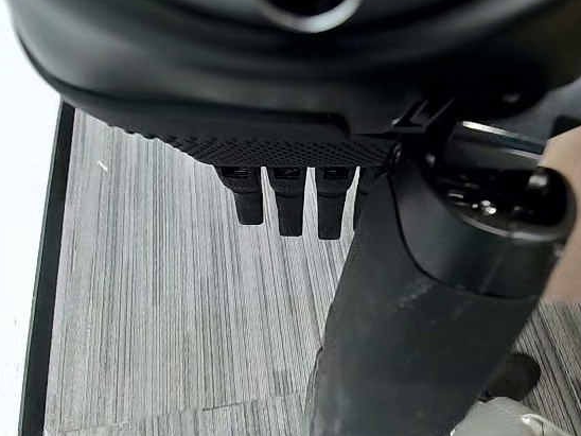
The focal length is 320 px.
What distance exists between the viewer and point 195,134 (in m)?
0.067

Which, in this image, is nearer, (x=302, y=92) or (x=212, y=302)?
(x=302, y=92)

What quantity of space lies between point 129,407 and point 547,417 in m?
0.682

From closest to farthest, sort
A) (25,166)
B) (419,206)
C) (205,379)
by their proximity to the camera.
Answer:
(419,206)
(205,379)
(25,166)

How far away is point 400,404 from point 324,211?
0.098 metres

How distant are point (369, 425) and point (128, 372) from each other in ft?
2.143

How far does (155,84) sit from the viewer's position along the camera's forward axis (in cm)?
5.3

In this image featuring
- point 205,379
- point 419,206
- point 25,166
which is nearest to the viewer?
point 419,206

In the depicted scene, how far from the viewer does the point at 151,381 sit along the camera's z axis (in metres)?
0.589

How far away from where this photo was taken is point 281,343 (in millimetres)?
562

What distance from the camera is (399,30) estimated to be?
4.3 centimetres

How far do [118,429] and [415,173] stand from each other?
2.332ft

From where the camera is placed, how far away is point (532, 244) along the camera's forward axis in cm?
4.4

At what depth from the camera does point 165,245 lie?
2.242 feet

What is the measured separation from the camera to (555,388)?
46.1cm

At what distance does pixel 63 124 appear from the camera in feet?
2.715

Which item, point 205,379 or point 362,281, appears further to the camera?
point 205,379

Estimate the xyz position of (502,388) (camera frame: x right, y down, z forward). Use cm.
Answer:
(31.5, 25.4, 45.0)

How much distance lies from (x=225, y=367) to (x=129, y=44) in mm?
601

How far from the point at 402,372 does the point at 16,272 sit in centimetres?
81.1

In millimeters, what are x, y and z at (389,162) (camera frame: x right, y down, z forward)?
(19, -11, 61)

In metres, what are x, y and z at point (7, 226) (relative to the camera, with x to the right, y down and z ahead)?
(-0.549, 0.017, 0.672)

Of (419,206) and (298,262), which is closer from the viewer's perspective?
(419,206)
